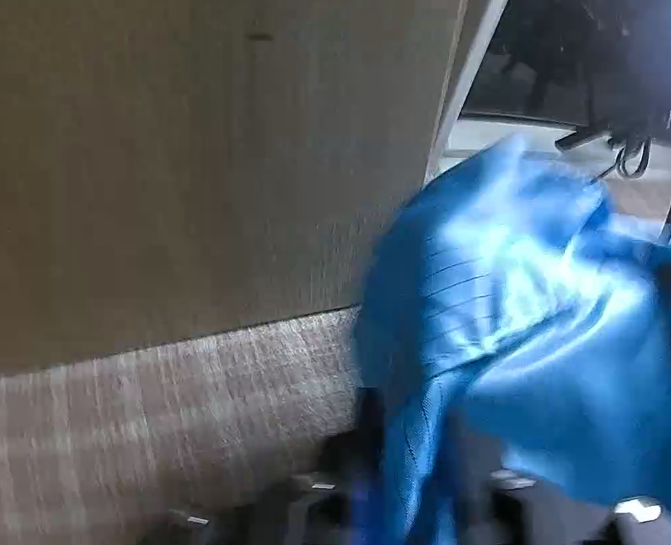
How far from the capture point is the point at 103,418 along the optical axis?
0.204 meters

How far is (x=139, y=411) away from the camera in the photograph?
0.211 meters

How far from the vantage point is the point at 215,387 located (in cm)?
22.6

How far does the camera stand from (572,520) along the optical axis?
5.6 cm

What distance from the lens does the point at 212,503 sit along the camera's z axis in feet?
0.614

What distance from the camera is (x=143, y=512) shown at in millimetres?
178

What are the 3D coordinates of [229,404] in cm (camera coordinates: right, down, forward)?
(-6.2, 7.3, 22.1)

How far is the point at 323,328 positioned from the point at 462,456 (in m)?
0.179

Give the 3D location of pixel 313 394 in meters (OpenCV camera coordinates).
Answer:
(-0.014, 0.069, 0.231)

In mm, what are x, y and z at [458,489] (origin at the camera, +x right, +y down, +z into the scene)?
(24, 45, 74)

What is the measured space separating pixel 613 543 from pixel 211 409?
20.9cm

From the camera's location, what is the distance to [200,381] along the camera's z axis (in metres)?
0.227

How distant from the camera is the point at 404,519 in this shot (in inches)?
3.13

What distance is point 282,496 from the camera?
7.4cm

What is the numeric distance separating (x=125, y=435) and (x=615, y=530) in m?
0.233
